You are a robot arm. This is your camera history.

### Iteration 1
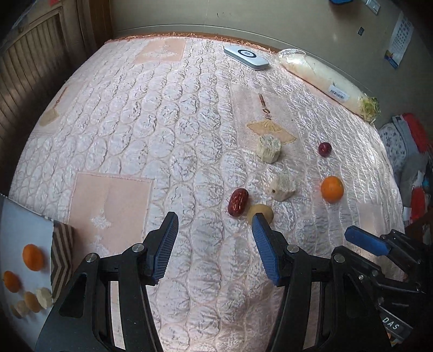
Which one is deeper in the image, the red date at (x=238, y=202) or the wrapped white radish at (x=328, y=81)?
The wrapped white radish.
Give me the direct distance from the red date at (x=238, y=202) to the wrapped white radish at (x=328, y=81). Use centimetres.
Approximately 36.0 cm.
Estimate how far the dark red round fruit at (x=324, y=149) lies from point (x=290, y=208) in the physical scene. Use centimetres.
Approximately 11.3 cm.

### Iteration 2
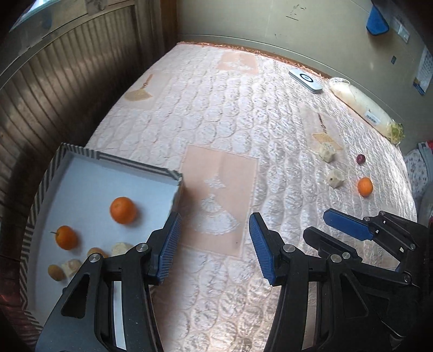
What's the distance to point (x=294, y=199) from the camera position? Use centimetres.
Approximately 20.6 cm.
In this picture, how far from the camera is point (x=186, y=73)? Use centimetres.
Approximately 32.7 cm.

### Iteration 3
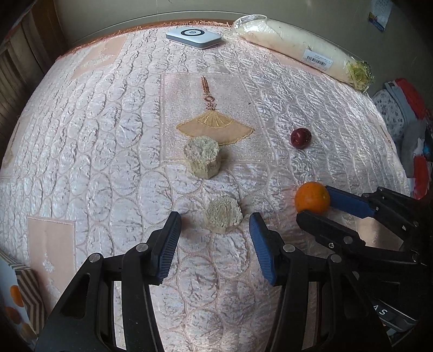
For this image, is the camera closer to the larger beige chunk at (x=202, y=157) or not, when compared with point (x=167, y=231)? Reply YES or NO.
NO.

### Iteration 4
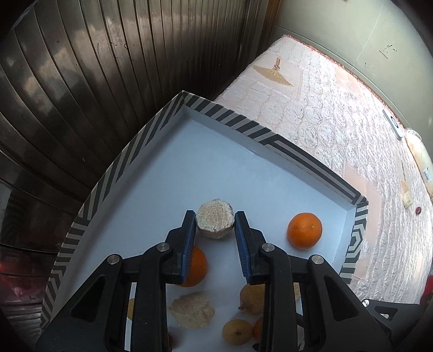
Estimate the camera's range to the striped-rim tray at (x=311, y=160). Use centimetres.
Approximately 13.1 cm.
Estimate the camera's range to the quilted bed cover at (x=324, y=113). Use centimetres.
Approximately 20.7 cm.

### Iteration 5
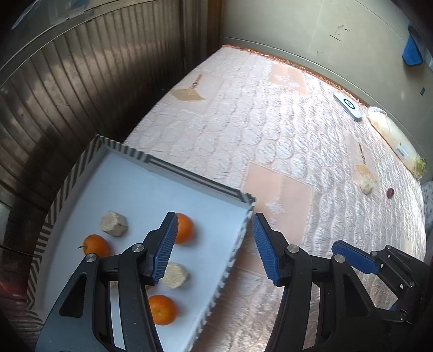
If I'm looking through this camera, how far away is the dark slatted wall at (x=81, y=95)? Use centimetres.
Approximately 20.0 cm.
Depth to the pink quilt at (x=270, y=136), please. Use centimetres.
Approximately 24.9 cm.
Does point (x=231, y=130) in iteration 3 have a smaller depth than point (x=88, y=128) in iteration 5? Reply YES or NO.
YES.

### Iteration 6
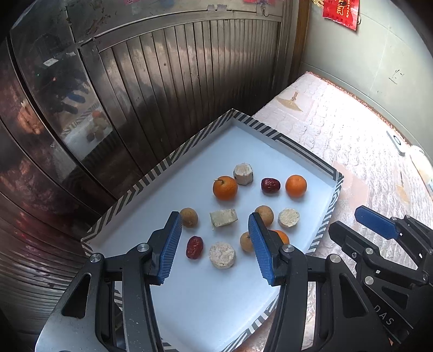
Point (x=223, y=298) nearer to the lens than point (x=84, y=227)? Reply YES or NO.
YES.
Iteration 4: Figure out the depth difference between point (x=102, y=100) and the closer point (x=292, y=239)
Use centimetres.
Approximately 3.0 cm.
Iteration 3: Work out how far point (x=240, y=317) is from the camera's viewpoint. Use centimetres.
Approximately 10.1 cm.
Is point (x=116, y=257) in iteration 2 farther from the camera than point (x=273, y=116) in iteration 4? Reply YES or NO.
NO.
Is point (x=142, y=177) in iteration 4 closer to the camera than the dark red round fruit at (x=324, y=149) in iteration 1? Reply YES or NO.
YES.
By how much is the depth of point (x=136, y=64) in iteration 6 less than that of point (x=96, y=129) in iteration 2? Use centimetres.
6.4 cm.
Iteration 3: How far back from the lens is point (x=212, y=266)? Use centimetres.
Approximately 11.7 cm.
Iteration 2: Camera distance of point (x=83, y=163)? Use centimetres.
Approximately 20.9 cm.
